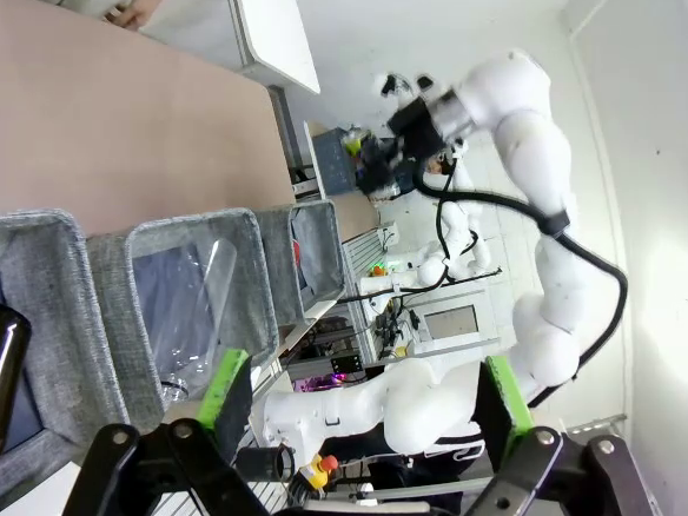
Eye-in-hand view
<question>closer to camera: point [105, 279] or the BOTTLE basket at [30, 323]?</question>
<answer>the BOTTLE basket at [30, 323]</answer>
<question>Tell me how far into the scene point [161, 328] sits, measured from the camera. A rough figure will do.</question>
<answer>58 cm</answer>
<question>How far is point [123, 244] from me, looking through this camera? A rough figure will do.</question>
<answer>39 cm</answer>
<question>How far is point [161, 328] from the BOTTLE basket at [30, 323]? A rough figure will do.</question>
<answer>29 cm</answer>
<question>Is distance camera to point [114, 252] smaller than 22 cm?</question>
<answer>no</answer>
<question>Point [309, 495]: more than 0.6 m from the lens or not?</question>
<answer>yes</answer>
